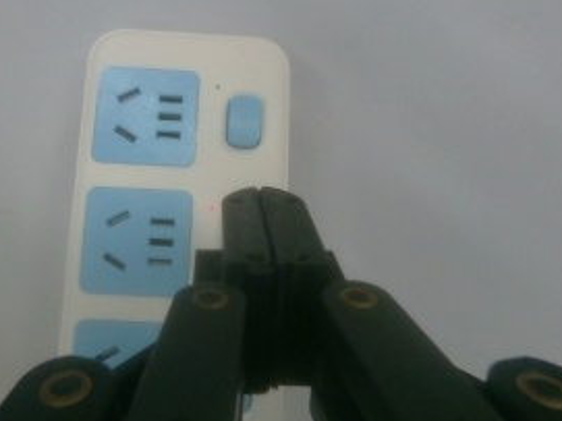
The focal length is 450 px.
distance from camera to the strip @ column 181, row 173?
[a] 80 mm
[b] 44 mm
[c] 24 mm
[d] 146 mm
d
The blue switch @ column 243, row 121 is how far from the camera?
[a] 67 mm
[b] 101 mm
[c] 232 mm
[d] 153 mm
d
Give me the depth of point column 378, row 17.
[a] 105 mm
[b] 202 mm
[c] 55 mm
b
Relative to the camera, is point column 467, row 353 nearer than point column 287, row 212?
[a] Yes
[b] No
b
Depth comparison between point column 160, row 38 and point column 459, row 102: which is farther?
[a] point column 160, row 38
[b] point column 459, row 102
b
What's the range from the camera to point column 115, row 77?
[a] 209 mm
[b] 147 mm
b
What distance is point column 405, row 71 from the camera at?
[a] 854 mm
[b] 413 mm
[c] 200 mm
c
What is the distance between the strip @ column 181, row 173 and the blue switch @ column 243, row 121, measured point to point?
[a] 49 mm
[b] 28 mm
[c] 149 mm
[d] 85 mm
b
